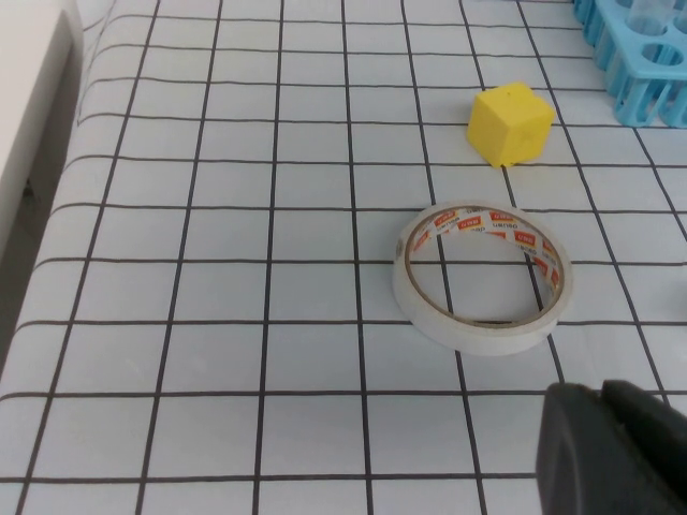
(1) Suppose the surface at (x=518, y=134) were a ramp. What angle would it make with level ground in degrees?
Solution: 89°
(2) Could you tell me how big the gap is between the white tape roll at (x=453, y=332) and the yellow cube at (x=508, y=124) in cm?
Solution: 5.5 cm
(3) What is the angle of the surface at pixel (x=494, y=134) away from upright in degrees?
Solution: 2°
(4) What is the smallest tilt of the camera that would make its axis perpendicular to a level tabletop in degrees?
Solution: 41°
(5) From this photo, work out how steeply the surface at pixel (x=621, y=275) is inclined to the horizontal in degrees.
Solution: 0°
